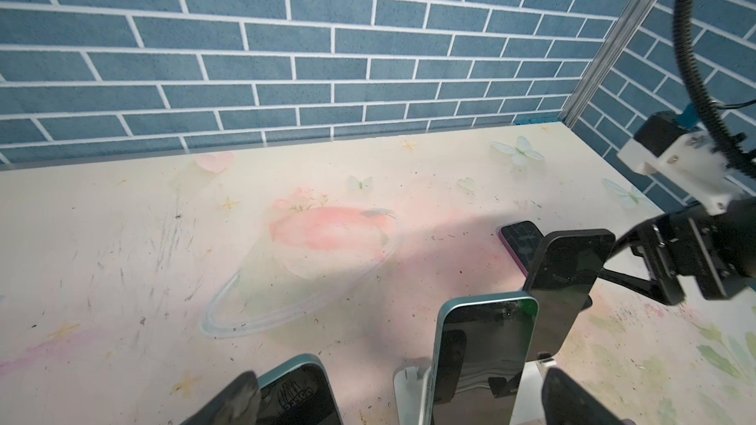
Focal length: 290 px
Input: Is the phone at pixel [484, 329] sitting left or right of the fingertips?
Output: Right
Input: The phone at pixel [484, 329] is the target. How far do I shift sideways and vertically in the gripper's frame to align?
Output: 5.9 centimetres right, 6.0 centimetres down
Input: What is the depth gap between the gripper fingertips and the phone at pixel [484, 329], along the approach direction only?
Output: 7.6 centimetres
